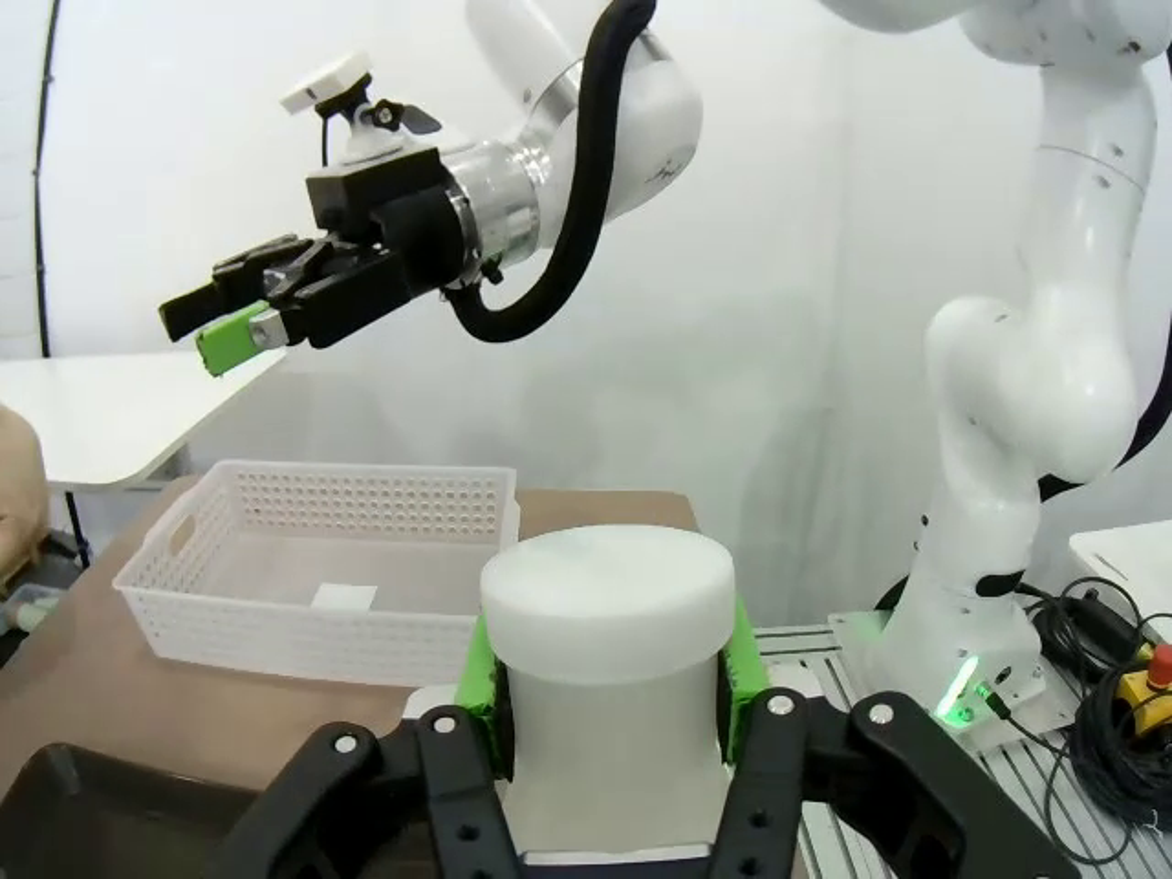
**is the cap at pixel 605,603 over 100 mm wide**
No.

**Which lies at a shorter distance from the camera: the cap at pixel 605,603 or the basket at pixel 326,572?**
That's the cap.

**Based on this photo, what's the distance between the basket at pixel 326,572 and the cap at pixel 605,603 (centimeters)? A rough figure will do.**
Straight line: 50 cm.

